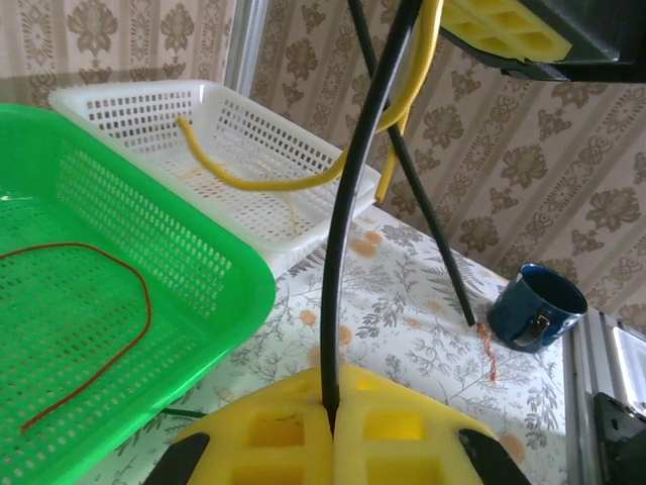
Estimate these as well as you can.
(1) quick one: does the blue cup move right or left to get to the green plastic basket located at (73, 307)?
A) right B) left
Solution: B
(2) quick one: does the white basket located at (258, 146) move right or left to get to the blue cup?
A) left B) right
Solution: B
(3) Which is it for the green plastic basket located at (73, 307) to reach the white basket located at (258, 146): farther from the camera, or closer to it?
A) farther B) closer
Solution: A
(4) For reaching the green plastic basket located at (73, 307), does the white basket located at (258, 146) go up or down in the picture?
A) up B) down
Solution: B
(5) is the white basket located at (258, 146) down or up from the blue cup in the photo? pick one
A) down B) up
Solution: B
